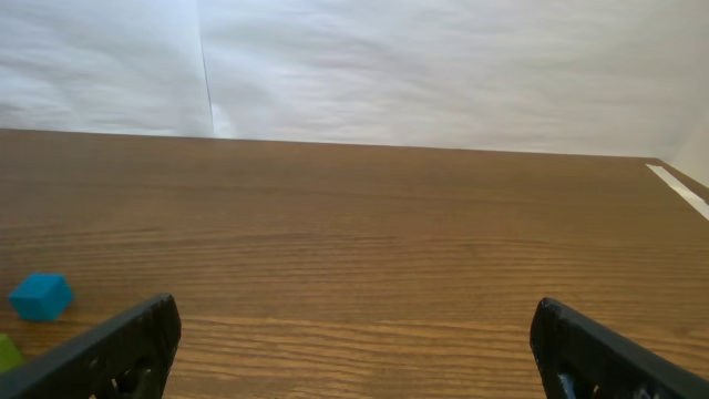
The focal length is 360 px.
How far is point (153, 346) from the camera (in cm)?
8.6
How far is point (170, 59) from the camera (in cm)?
56.2
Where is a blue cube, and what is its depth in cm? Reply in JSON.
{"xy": [41, 296], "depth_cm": 28.9}
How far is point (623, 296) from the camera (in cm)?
35.7
